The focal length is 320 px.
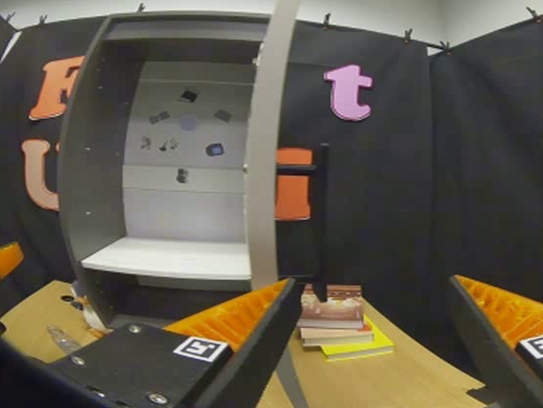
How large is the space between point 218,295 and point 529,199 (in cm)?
100.0

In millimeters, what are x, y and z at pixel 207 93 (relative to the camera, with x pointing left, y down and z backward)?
(214, -365, -886)

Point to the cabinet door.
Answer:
[269, 125]

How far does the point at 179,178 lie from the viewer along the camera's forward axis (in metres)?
0.886

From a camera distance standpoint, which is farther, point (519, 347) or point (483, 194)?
point (483, 194)

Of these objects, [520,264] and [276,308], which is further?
[520,264]

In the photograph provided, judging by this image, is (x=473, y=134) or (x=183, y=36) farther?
(x=473, y=134)

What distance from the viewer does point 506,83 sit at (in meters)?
0.747

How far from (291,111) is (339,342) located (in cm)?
76.5

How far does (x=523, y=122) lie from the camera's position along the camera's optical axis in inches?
27.51

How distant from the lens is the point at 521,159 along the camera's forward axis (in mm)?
720

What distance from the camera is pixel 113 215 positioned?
78.5cm

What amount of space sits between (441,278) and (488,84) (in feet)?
2.802

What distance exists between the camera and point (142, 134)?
33.74 inches

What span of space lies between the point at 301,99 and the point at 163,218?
1.978 ft

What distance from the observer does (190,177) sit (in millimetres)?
892

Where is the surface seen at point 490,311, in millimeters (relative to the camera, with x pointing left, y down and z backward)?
(-76, 49, -88)

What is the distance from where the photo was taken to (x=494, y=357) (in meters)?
0.066
